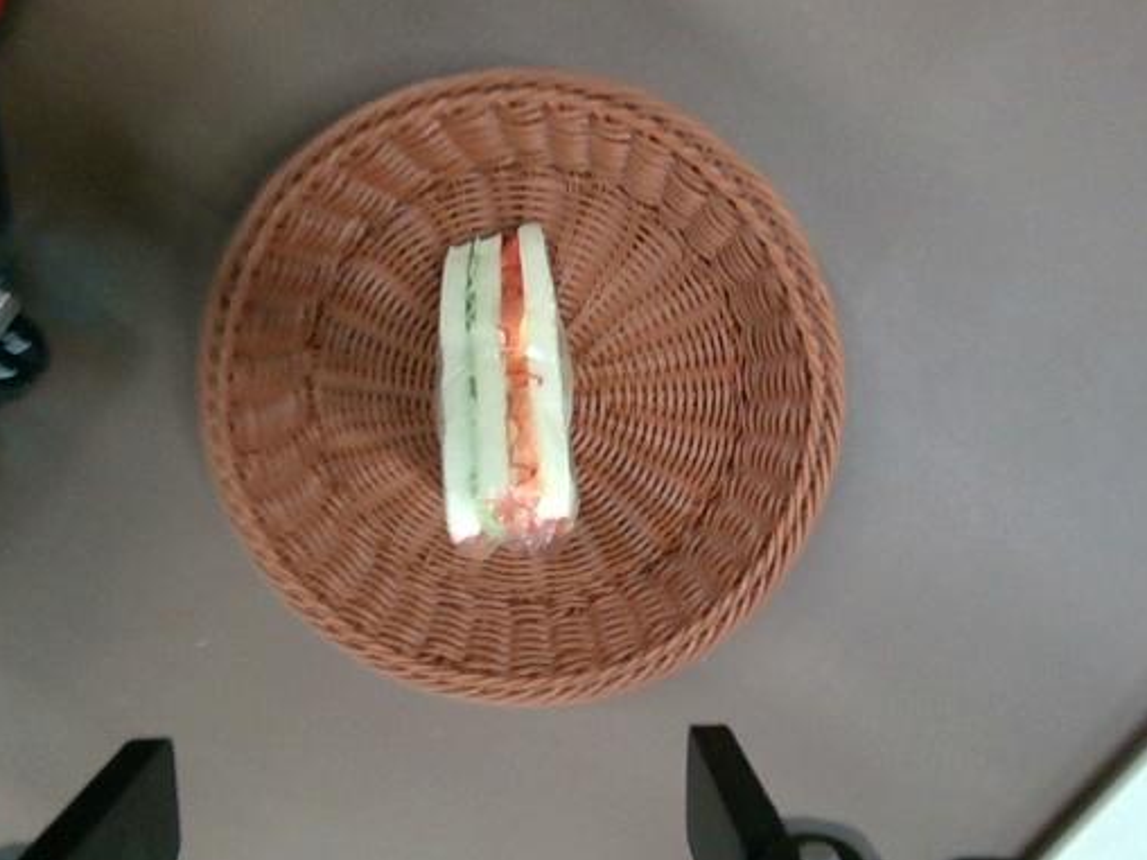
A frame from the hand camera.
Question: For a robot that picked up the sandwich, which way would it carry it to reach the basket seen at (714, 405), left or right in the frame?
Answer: right

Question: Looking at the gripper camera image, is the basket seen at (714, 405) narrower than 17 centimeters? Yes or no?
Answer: no

